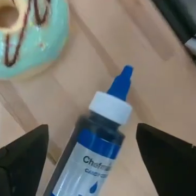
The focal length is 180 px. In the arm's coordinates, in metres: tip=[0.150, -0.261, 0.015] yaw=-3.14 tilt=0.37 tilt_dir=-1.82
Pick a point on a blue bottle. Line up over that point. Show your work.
Blue bottle: pixel (97, 144)
Going straight down, the gripper lands at: (95, 130)
Gap right in the picture ≈ -0.001 m
Gap up in the picture ≈ -0.005 m
Picture right, in the arm's axes = (cos(yaw), sin(yaw)) = (cos(-3.14), sin(-3.14)) = (-1.000, -0.002)
Picture up, in the arm's axes = (-sin(yaw), cos(yaw)) = (0.002, -1.000)
Move = gap right × picture right + gap up × picture up = -0.001 × (-1.000, -0.002) + (-0.005) × (0.002, -1.000) = (0.001, 0.005) m
New position = tip + move = (0.150, -0.261) + (0.001, 0.005) = (0.151, -0.256) m
Distance to move = √(0.001² + 0.005²) = 0.005 m
Lined up before the move (within 0.02 m)? 0.005 < 0.02, so yes
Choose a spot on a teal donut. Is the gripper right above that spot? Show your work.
Teal donut: pixel (2, 32)
Going straight down, the gripper lands at: (95, 130)
Gap right in the picture ≈ -0.059 m
Gap up in the picture ≈ 0.063 m
Picture right, in the arm's axes = (cos(yaw), sin(yaw)) = (cos(-3.14), sin(-3.14)) = (-1.000, -0.002)
Picture up, in the arm's axes = (-sin(yaw), cos(yaw)) = (0.002, -1.000)
Move = gap right × picture right + gap up × picture up = -0.059 × (-1.000, -0.002) + 0.063 × (0.002, -1.000) = (0.059, -0.063) m
New position = tip + move = (0.150, -0.261) + (0.059, -0.063) = (0.209, -0.324) m
Distance to move = √(0.059² + (-0.063)²) = 0.086 m
Lined up (within 0.02 m)? 0.086 ≥ 0.02, so no
